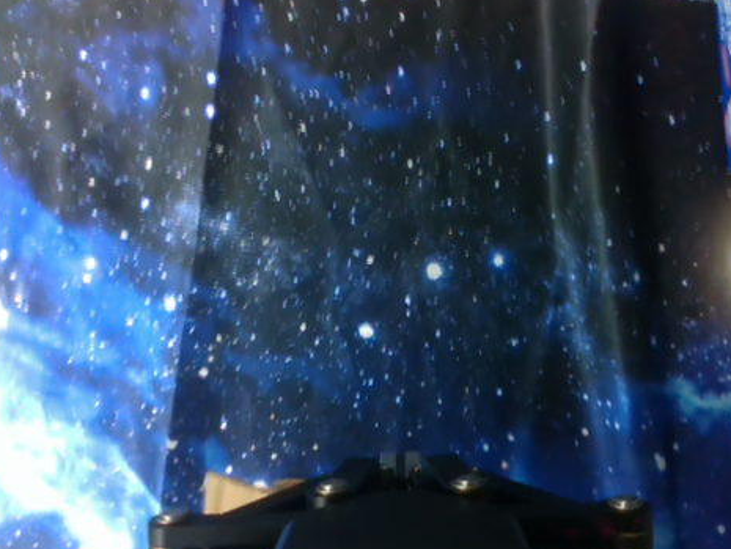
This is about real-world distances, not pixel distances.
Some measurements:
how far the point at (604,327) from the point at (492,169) About 11.1 cm
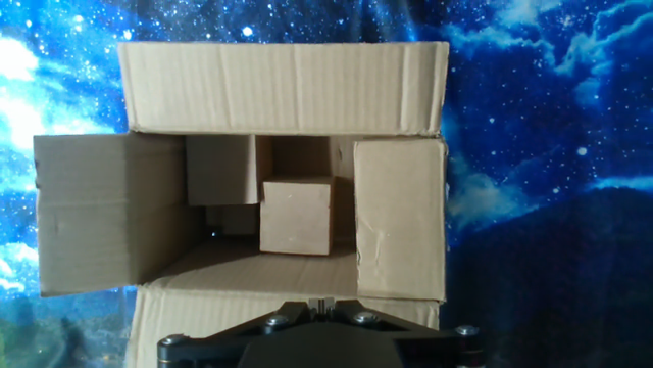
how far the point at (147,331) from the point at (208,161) About 13.4 cm
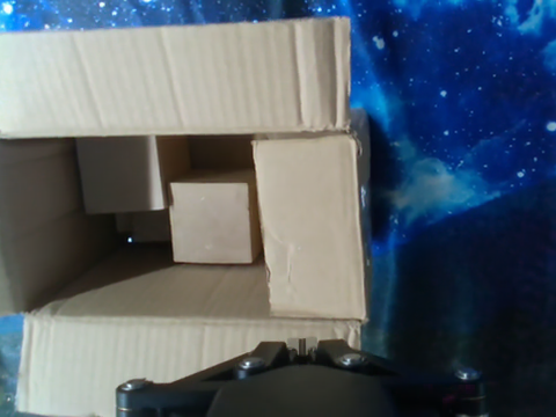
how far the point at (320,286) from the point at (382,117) About 16.3 cm
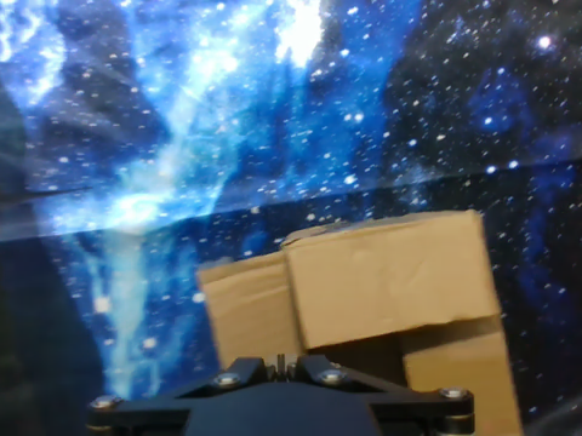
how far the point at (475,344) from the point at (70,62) About 36.0 cm
